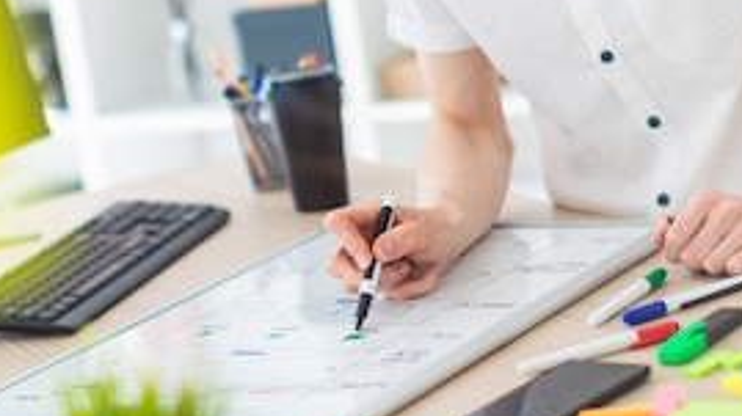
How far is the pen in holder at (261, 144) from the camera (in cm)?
243.9
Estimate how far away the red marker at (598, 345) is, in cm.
165.6
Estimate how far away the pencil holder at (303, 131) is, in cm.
229.9
